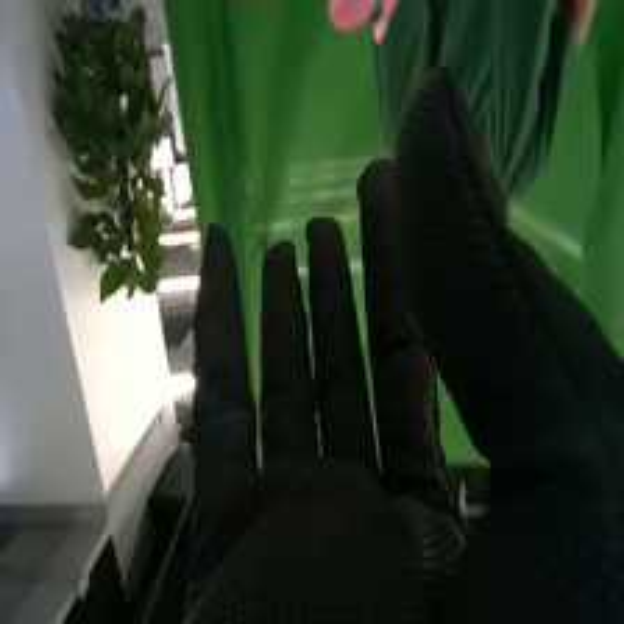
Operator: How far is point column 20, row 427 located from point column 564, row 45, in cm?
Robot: 319 centimetres
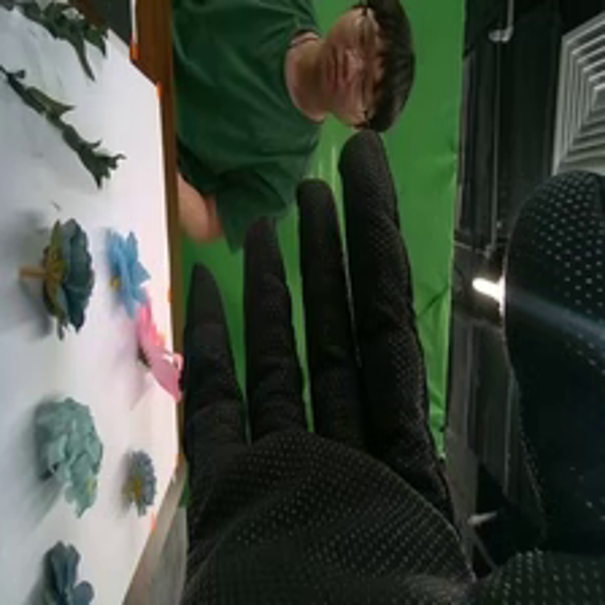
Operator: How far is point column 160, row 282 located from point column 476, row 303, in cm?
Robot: 257 centimetres
